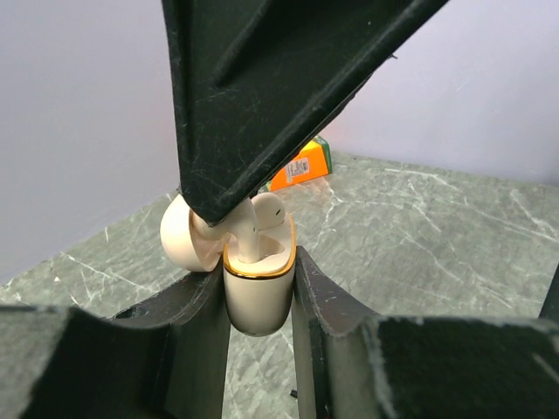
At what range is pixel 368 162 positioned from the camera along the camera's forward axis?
73.0 cm

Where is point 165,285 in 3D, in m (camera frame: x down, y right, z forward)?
(0.110, -0.170, 0.513)

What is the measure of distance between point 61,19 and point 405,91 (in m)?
0.627

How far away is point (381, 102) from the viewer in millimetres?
717

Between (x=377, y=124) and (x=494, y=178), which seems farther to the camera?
(x=377, y=124)

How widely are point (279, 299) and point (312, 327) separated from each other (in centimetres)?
4.1

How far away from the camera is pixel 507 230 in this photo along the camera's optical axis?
0.470m

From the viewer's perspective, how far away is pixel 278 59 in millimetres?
73

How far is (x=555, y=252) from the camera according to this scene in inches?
16.59

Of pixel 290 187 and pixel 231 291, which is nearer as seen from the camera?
pixel 231 291

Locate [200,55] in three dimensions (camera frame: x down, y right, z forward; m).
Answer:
(-0.035, -0.018, 0.077)

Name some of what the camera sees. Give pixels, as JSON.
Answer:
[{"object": "cream bud", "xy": [262, 214]}]

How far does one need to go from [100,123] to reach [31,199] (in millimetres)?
184

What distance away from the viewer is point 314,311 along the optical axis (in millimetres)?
78

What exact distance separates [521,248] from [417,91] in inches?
14.04

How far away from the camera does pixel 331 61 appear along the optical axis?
0.230ft

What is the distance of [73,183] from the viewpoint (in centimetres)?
64.8

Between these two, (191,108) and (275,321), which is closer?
(191,108)
